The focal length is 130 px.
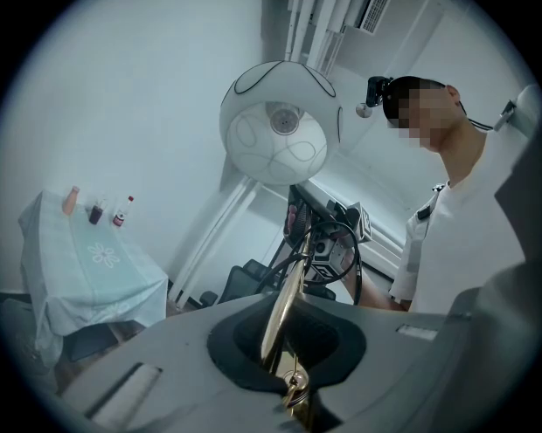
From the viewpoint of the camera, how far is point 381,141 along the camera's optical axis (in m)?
1.519

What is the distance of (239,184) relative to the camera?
5.589 ft

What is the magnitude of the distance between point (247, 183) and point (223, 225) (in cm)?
63.6

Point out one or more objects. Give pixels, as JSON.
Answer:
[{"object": "globe", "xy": [281, 126]}, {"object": "brass stem", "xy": [284, 308]}]

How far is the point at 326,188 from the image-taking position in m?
1.369

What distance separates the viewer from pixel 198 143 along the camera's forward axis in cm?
107.6

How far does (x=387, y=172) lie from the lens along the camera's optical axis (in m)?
1.812

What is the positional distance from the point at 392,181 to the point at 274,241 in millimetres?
2403

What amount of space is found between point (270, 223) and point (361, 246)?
1454 mm

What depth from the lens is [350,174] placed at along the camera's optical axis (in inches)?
77.29

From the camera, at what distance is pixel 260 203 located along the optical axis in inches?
73.35

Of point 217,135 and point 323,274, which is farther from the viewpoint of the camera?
point 217,135

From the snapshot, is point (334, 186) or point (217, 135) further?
point (334, 186)

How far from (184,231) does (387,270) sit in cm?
320.1

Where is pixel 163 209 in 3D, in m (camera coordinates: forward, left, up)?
(1.094, 1.049, 0.067)

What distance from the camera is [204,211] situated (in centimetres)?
171.7

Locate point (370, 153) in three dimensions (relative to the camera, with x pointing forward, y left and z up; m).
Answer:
(1.772, -1.655, 1.074)

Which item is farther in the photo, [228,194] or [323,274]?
[228,194]
